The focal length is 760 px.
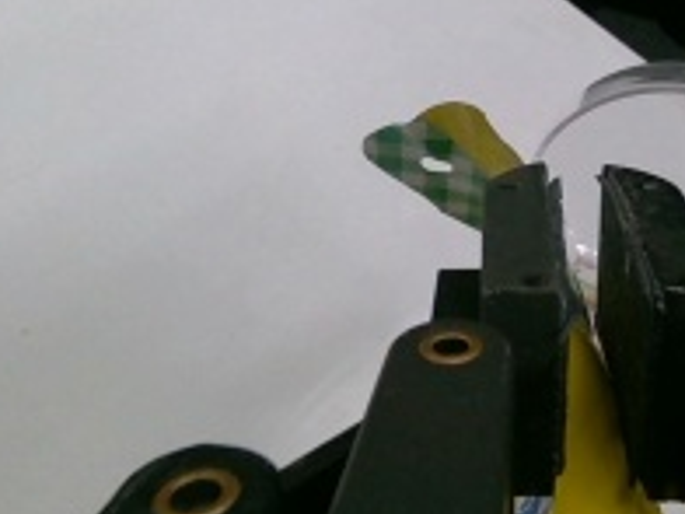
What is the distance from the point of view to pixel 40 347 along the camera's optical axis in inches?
11.88

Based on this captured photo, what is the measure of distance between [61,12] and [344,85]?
0.437 feet

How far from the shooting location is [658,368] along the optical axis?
2.99 inches

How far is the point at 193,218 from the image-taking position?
1.113 feet

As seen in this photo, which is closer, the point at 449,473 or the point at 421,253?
the point at 449,473

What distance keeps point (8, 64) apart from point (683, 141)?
293mm

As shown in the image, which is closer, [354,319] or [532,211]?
[532,211]

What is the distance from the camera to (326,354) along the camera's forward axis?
0.320 m

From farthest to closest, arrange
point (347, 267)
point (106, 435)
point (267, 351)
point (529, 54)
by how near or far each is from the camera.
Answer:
1. point (529, 54)
2. point (347, 267)
3. point (267, 351)
4. point (106, 435)

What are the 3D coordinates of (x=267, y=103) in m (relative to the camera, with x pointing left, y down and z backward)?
(0.035, -0.075, -0.378)

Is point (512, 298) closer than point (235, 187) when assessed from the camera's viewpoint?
Yes

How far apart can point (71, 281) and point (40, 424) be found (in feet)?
0.183

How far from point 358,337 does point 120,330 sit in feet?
0.297

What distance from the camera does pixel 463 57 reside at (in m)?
0.423

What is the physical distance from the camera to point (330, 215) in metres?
0.354

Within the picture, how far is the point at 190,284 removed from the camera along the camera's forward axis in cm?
32.4

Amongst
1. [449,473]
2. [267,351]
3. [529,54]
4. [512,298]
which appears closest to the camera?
[449,473]

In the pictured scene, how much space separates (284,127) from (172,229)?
0.076 metres

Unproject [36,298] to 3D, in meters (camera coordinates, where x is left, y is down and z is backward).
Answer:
(0.110, 0.015, -0.311)

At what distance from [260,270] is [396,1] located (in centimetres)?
19.4

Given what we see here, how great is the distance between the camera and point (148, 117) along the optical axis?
0.361 m

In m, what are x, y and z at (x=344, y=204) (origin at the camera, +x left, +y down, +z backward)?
(-0.002, -0.025, -0.358)

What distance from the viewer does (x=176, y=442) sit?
294mm
